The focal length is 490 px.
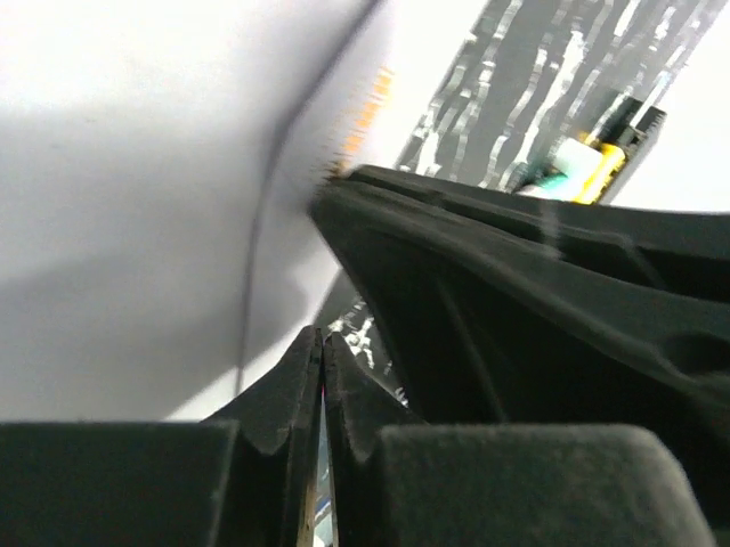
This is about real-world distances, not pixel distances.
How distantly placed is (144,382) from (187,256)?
0.035m

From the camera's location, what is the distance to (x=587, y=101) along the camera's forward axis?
29.0 centimetres

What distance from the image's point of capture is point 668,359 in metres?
0.071

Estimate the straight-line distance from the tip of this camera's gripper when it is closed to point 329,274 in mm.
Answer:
19

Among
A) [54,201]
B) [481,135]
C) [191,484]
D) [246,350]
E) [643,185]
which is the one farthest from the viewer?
[643,185]

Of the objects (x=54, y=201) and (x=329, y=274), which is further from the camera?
(x=329, y=274)

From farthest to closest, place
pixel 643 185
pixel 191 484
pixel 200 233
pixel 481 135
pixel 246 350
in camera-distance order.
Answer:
1. pixel 643 185
2. pixel 481 135
3. pixel 246 350
4. pixel 200 233
5. pixel 191 484

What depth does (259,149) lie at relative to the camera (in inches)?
3.68

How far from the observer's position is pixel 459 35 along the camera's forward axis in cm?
12.9

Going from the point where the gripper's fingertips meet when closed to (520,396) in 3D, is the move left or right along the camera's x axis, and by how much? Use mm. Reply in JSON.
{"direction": "right", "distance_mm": 44}

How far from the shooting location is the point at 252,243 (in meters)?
0.109

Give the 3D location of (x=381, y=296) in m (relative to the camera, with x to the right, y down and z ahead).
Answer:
(0.004, 0.005, 0.115)

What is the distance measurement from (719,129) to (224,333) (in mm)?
619

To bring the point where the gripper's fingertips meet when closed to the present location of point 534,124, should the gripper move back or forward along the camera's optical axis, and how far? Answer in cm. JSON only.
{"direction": "forward", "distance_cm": 8.5}

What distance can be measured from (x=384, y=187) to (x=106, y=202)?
0.063 m

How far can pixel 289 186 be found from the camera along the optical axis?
107 millimetres

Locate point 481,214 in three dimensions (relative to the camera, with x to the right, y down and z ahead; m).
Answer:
(0.024, -0.012, 0.104)

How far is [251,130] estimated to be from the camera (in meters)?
0.089

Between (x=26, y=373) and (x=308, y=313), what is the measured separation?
0.277ft

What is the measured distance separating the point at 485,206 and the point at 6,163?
83 millimetres

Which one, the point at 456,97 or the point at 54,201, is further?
the point at 456,97

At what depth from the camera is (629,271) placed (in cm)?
9.3

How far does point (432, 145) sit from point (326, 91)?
0.220 feet

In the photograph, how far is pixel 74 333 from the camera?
84 mm

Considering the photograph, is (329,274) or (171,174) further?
(329,274)

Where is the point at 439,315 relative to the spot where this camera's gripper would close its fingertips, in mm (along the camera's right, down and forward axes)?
(29, -10, -44)

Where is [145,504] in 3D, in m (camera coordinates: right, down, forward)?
(-0.014, 0.014, 0.029)
